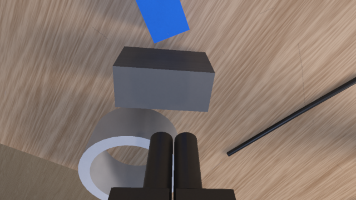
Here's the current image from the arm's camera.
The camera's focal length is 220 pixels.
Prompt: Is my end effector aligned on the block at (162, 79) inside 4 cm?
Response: yes

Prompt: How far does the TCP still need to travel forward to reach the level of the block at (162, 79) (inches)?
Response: 1.9

